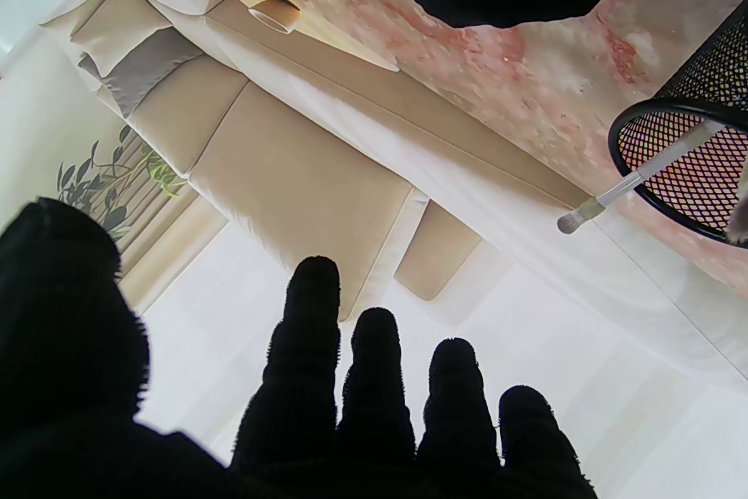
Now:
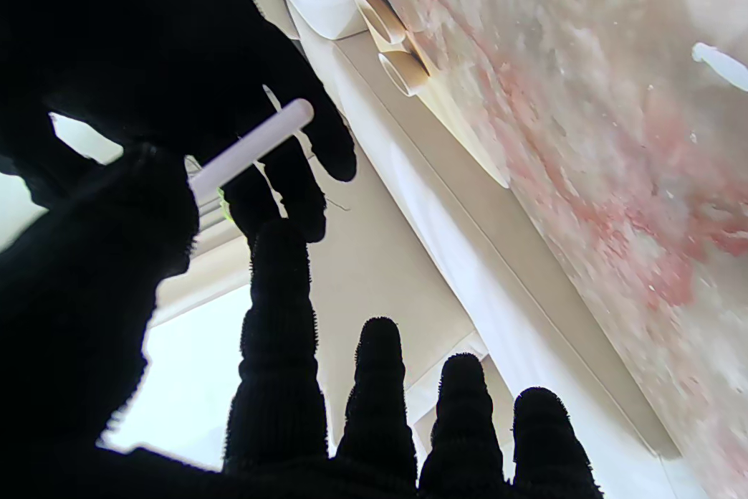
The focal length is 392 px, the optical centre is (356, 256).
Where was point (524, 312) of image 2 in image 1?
[445, 155]
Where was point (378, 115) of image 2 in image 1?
[270, 59]
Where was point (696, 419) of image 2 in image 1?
[583, 151]
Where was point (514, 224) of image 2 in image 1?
[412, 94]
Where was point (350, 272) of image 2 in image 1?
[297, 190]
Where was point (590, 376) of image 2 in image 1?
[511, 177]
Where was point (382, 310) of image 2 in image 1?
[335, 206]
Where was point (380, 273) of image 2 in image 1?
[322, 179]
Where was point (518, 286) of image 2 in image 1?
[433, 138]
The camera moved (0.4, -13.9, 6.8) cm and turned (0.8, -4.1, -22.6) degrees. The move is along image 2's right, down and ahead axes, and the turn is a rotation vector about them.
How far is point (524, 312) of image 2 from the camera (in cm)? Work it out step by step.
In image 1: (445, 155)
Lens distortion: small
Without the rotation = (445, 155) rotated by (-0.8, 4.1, 22.6) degrees = (506, 207)
Disparity in y = 207 − 312 = -105 px
Pixels from centre = 207 − 256 = -49 px
Depth = (focal length × move down − pixels from centre × move ahead) / disparity = (392 × (-13.9) − (-49) × 6.8) / (-105) = (-5448.8 − (-333.2)) / (-105) = -5115.6 / (-105) = 48.7 cm
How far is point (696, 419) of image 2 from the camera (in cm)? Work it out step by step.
In image 1: (583, 151)
Lens distortion: small
Without the rotation = (583, 151) rotated by (-0.8, 4.1, 22.6) degrees = (644, 257)
Disparity in y = 257 − 419 = -162 px
Pixels from centre = 257 − 256 = 1 px
Depth = (focal length × move down − pixels from centre × move ahead) / disparity = (392 × (-13.9) − 1 × 6.8) / (-162) = (-5448.8 − 6.8) / (-162) = -5455.6 / (-162) = 33.7 cm
